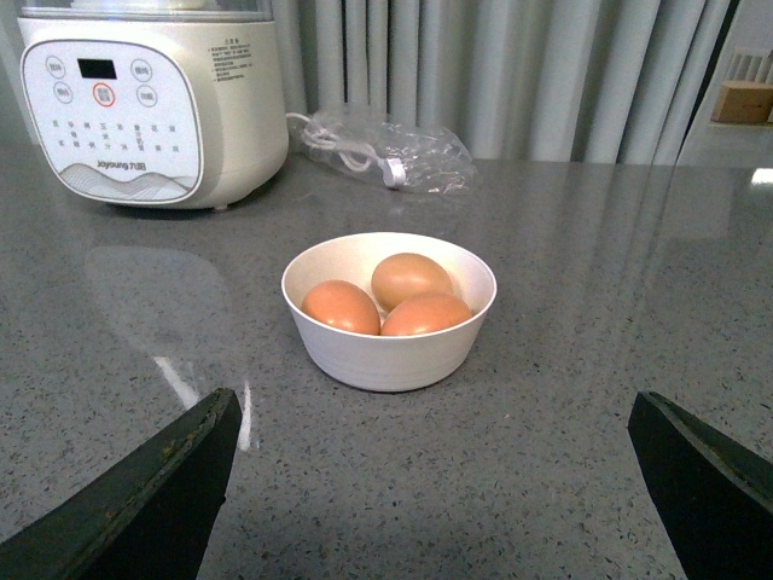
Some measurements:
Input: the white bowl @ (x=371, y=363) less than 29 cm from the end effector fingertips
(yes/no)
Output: Yes.
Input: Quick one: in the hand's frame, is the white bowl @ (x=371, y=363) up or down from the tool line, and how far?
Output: Down 7.5 cm.
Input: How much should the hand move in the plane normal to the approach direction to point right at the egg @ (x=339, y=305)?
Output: Left 3.3 cm; down 6.1 cm.
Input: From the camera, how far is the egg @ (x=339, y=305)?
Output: About 25.3 cm.
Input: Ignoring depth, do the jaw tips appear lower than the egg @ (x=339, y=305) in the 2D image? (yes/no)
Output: Yes.
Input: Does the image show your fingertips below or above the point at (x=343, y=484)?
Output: Above.
